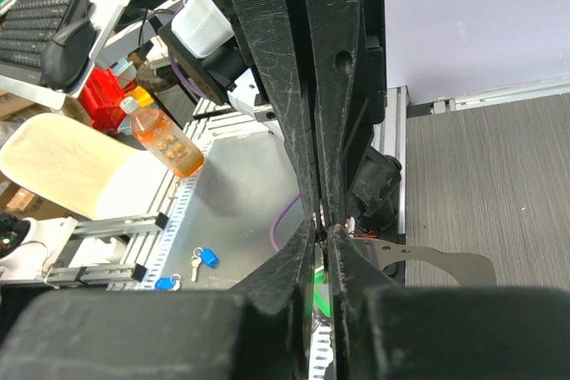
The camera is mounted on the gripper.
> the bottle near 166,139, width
around 7.8 cm
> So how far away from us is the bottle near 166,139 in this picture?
around 73.0 cm
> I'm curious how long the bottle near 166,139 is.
around 20.3 cm
